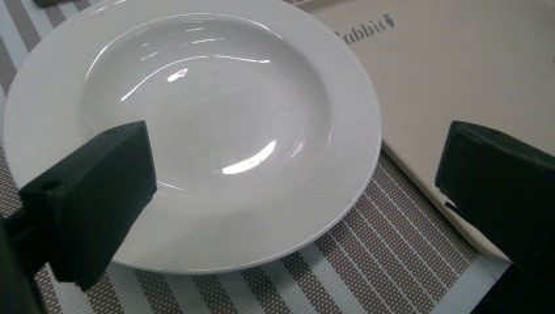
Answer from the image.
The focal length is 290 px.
Operator: Please tell me the depth of the spot at (87,181) as seen from the camera. Use millimeters.
Robot: about 60 millimetres
Operator: Guess how far the plate at (196,118) is from the lens. Use millimeters.
Robot: about 193 millimetres
Operator: What distance separates the spot at (354,107) from the camera? Use millimeters.
Robot: about 187 millimetres
Operator: For the spot at (309,245) and the spot at (509,225), which is farther from the camera?
Robot: the spot at (309,245)
Operator: Is it the case that the spot at (98,258) is closer to the camera than the spot at (181,115)?
Robot: yes
Operator: Need depth of the spot at (490,174) from the camera. Use millimeters.
Robot: about 71 millimetres
Operator: In three-dimensional space, how far apart are the spot at (509,225) and the spot at (87,181)? Use millimeters.
Robot: about 98 millimetres
Operator: How far apart, point to point, are the spot at (181,115) and the plate at (196,118)? Use millimeters.
Robot: about 11 millimetres
